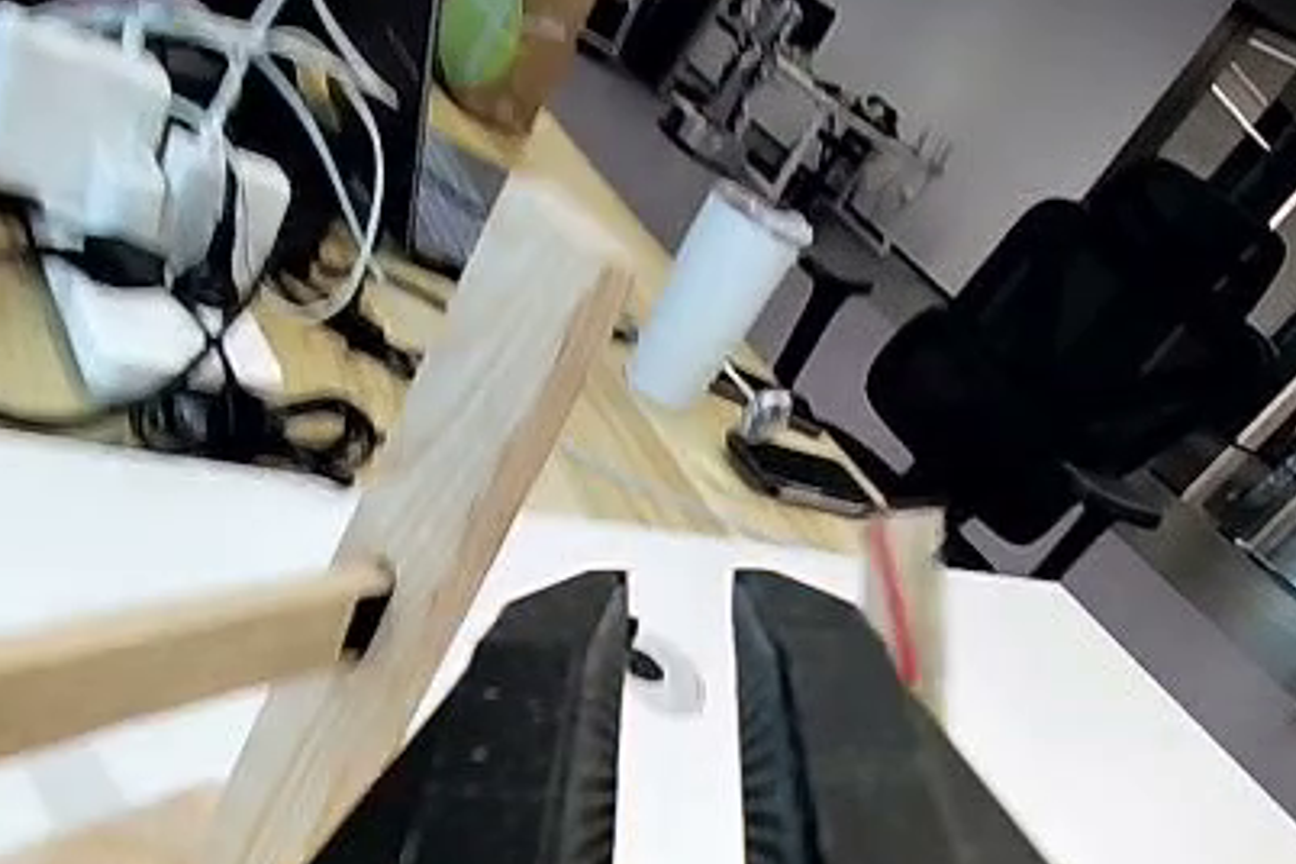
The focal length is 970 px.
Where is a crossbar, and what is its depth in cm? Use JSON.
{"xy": [82, 678], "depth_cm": 19.6}
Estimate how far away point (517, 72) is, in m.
1.215
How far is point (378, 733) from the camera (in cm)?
25.1
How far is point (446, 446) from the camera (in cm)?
23.1
